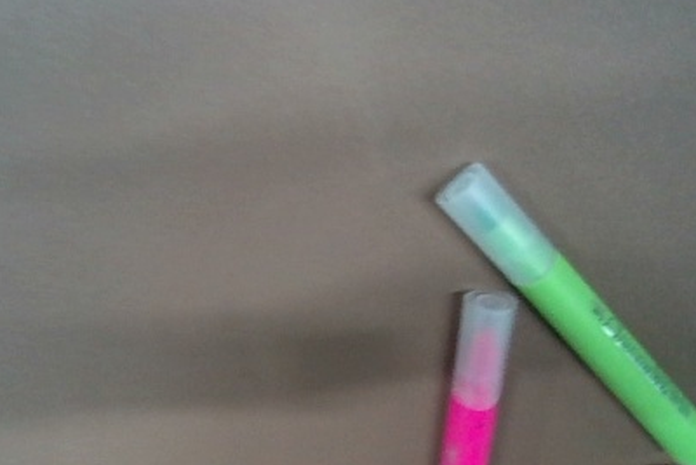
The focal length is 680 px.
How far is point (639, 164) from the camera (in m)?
0.19
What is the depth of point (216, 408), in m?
0.24
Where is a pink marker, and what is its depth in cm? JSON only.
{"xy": [488, 312], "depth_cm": 20.6}
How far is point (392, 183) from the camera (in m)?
0.20
